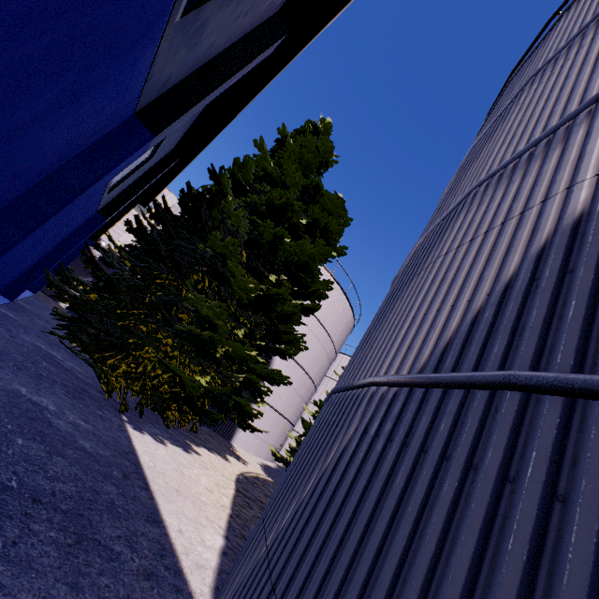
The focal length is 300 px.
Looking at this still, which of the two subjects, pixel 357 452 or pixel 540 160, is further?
pixel 540 160

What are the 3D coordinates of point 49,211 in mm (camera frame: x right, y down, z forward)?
(-4317, -1525, 5164)

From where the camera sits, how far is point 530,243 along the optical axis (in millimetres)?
2285

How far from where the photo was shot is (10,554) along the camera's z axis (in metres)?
2.38

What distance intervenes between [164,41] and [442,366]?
542 centimetres

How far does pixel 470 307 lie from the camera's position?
7.93 ft

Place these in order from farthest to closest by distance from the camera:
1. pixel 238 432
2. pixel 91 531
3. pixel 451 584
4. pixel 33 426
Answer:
pixel 238 432 > pixel 33 426 > pixel 91 531 > pixel 451 584

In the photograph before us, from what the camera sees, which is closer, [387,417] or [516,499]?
[516,499]

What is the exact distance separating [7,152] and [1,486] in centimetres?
365

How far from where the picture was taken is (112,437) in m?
6.03

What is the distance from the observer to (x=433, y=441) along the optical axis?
6.03ft

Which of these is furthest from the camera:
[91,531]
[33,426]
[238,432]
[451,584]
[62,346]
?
[238,432]

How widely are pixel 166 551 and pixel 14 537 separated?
1798mm

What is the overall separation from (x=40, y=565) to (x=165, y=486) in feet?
10.9

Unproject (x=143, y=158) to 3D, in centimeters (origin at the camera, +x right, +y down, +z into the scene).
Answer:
(-635, -574, 1220)

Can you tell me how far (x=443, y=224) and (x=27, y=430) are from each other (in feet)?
22.1

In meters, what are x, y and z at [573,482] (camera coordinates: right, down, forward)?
(1.07, 0.72, 1.17)

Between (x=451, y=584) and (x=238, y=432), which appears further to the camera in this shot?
(x=238, y=432)

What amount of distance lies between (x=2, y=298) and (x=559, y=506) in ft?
53.7

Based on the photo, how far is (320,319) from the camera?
66.7 feet

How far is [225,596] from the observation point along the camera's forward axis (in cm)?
316

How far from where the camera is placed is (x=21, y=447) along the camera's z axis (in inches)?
148

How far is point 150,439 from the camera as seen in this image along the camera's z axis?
7.53 metres
